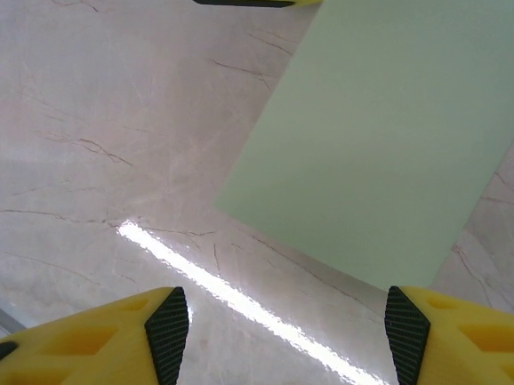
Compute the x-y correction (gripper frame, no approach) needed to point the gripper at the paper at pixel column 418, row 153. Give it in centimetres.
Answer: right 4.8 centimetres, then up 2.4 centimetres
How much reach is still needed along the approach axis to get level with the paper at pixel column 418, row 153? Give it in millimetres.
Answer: ~47 millimetres
